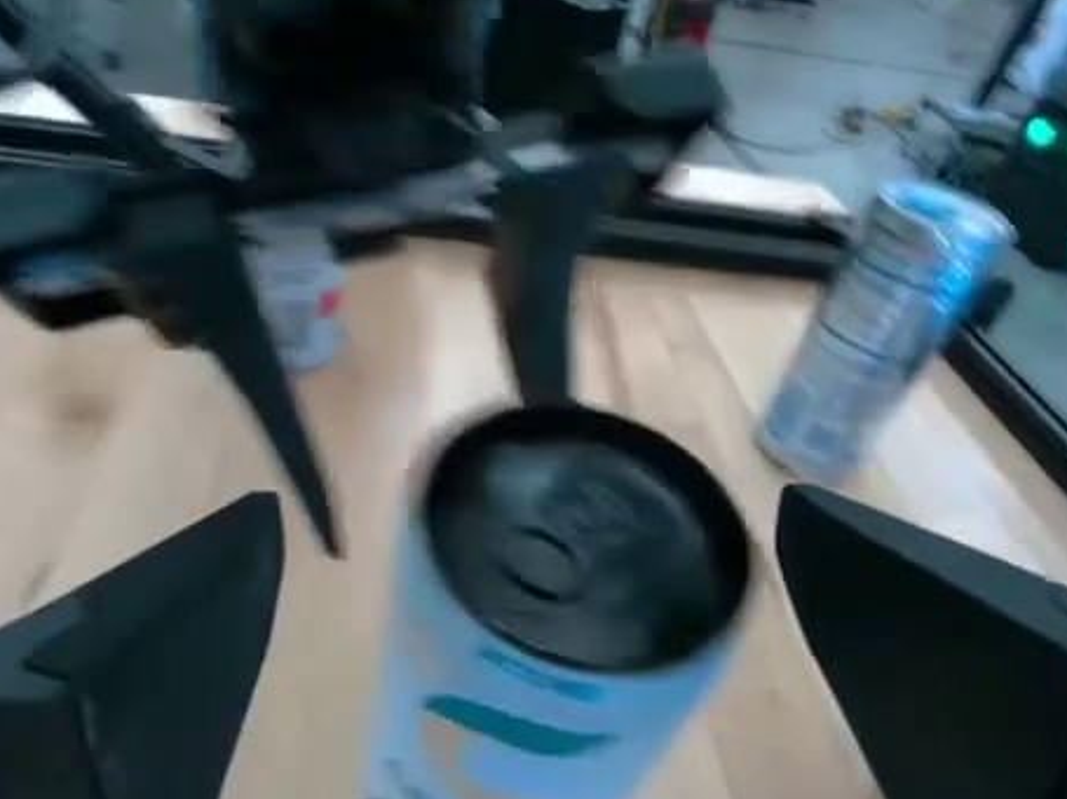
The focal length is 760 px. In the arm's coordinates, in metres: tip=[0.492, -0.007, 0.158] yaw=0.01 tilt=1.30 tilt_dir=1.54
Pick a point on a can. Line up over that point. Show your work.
Can: pixel (932, 240)
Where the gripper would land: (499, 576)
Gap right in the picture ≈ 0.192 m
Gap up in the picture ≈ 0.205 m
Picture right, in the arm's axes = (cos(yaw), sin(yaw)) = (cos(0.01), sin(0.01)) = (1.000, 0.010)
Picture up, in the arm's axes = (-sin(yaw), cos(yaw)) = (-0.010, 1.000)
Move = gap right × picture right + gap up × picture up = 0.192 × (1.000, 0.010) + 0.205 × (-0.010, 1.000) = (0.190, 0.207) m
New position = tip + move = (0.492, -0.007) + (0.190, 0.207) = (0.682, 0.200) m
Length of the move = √(0.190² + 0.207²) = 0.281 m
Lined up to begin with (within 0.02 m)? 0.281 ≥ 0.02, so no
